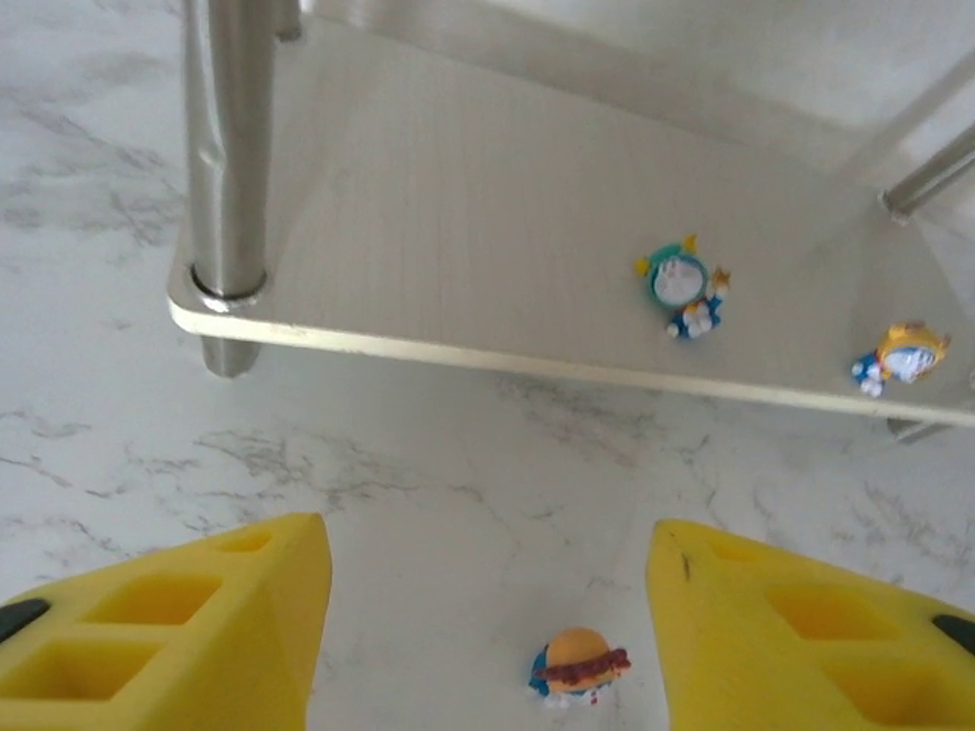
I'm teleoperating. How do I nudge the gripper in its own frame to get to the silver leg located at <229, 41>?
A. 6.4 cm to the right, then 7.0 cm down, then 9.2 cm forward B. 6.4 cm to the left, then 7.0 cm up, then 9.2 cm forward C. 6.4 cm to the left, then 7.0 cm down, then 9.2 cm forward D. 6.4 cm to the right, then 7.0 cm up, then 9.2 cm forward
B
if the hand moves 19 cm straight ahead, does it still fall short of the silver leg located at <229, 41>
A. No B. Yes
A
